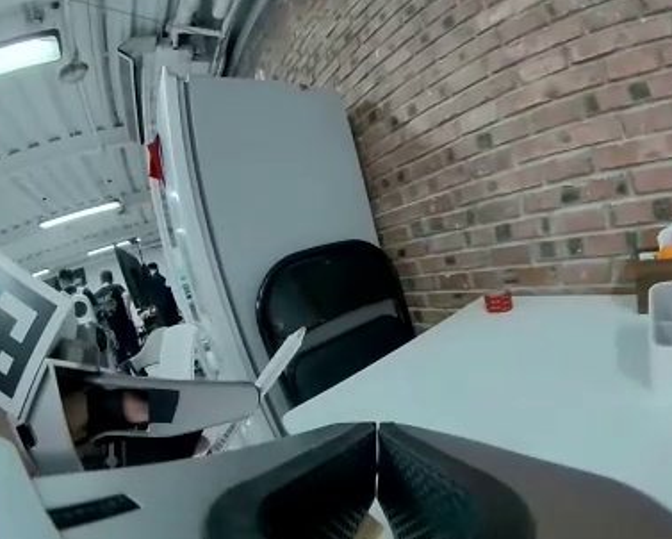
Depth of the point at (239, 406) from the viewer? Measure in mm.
~187 mm
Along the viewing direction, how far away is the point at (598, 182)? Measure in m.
~0.36 m
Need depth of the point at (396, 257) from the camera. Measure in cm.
~82 cm
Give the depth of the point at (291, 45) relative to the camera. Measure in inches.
~42 in
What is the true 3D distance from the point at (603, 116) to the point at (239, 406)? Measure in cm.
~69 cm
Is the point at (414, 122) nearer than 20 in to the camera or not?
no
